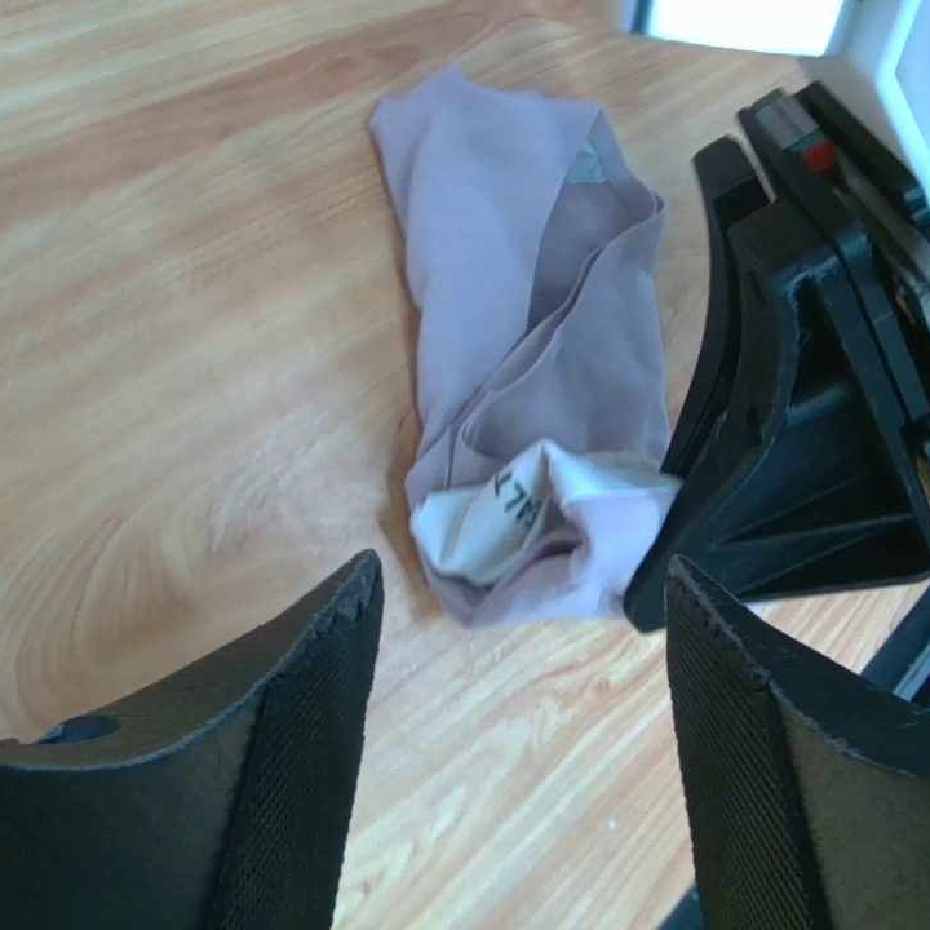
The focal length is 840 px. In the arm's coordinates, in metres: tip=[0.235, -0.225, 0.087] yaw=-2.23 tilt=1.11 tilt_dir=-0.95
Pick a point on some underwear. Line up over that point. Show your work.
Underwear: at (526, 370)
Where the gripper would land: (364, 586)
Error right in the picture ≈ 0.044 m
Error up in the picture ≈ 0.064 m
Picture right, in the arm's axes = (cos(yaw), sin(yaw)) = (cos(-2.23), sin(-2.23)) = (-0.612, -0.790)
Picture up, in the arm's axes = (-sin(yaw), cos(yaw)) = (0.790, -0.612)
Move = error right × picture right + error up × picture up = 0.044 × (-0.612, -0.790) + 0.064 × (0.790, -0.612) = (0.024, -0.074) m
New position = tip + move = (0.235, -0.225) + (0.024, -0.074) = (0.259, -0.299) m
Length of the move = √(0.024² + (-0.074)²) = 0.078 m
Already lined up (within 0.02 m)? 0.078 ≥ 0.02, so no
